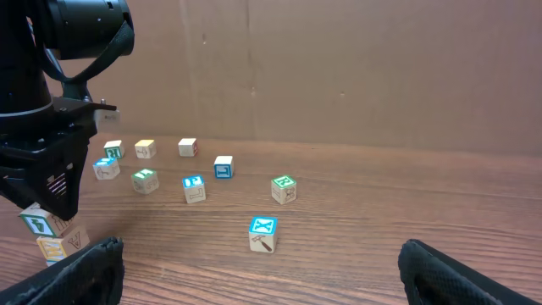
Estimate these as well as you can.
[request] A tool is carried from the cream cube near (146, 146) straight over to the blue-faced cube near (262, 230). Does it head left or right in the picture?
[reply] right
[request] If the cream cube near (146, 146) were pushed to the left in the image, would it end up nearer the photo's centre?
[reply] no
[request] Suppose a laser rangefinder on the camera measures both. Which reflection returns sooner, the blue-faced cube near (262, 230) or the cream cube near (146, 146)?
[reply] the blue-faced cube
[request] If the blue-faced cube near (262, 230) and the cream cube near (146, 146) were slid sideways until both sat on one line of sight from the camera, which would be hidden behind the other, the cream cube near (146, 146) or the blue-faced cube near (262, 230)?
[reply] the cream cube
